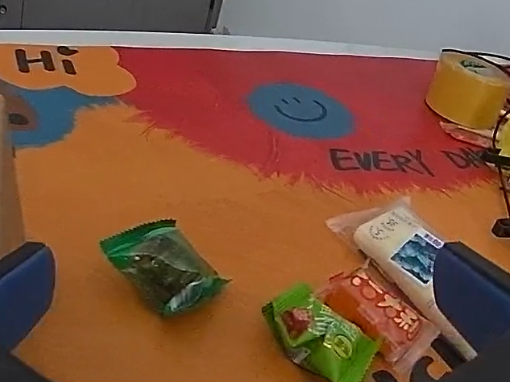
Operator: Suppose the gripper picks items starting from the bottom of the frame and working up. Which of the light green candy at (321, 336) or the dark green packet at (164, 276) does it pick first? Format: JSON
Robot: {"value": "the light green candy"}
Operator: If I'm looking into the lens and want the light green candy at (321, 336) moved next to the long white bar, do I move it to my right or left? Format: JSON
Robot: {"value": "left"}
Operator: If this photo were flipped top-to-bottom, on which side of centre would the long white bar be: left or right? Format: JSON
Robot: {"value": "right"}
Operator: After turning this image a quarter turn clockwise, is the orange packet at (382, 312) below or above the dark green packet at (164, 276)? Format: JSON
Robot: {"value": "below"}
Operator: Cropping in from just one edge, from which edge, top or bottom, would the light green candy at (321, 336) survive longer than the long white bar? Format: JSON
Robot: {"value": "top"}
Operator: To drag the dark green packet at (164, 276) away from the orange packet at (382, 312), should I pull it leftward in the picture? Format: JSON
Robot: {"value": "yes"}
